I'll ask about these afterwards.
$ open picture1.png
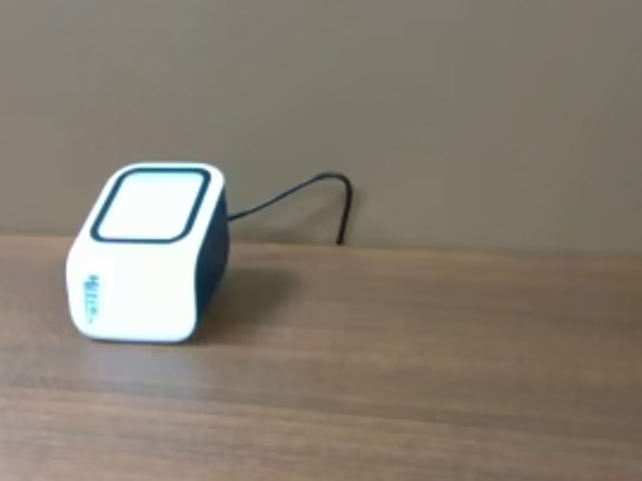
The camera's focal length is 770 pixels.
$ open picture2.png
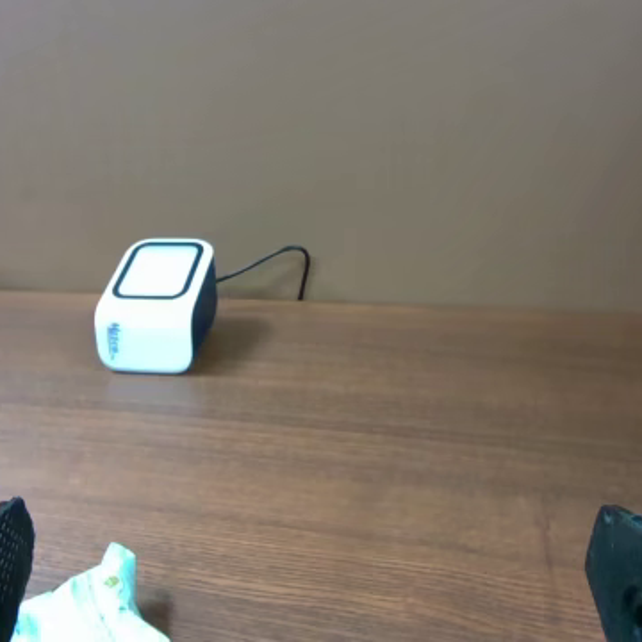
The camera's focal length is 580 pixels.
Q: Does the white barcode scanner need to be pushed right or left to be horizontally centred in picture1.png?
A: Right.
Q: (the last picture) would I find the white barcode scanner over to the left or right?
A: Left.
